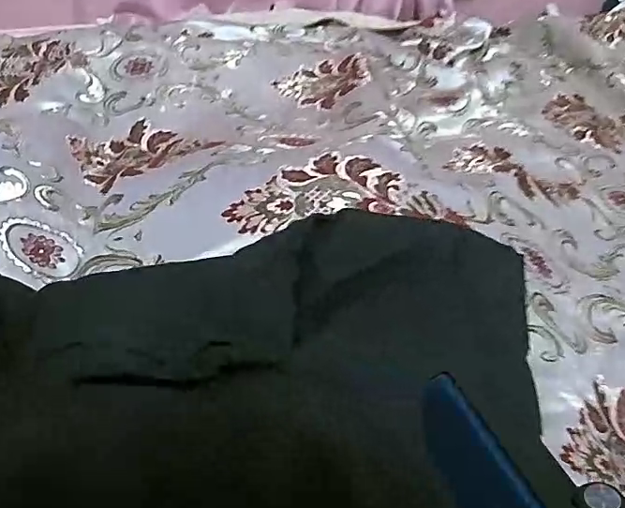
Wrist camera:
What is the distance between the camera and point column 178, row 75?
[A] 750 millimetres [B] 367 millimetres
A
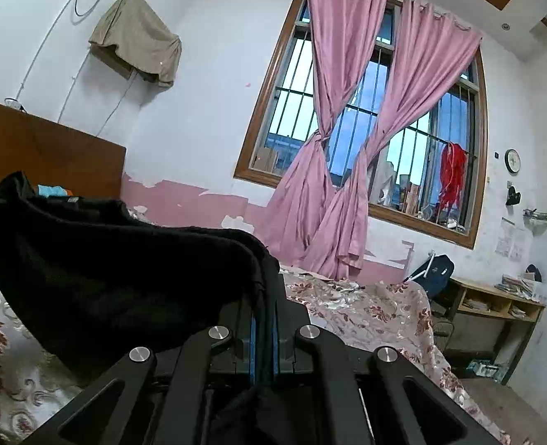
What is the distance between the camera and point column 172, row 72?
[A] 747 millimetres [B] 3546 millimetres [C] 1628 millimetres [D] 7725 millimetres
C
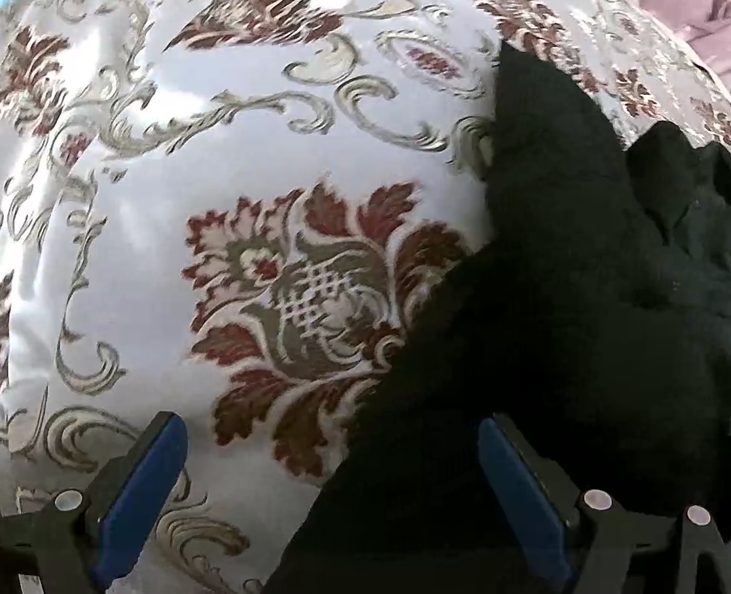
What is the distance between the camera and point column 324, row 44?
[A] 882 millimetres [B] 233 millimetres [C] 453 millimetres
B
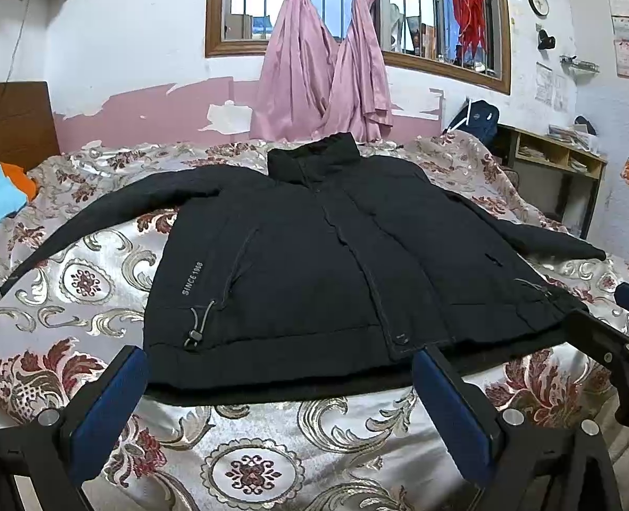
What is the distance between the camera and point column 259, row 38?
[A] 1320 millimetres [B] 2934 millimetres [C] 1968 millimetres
A
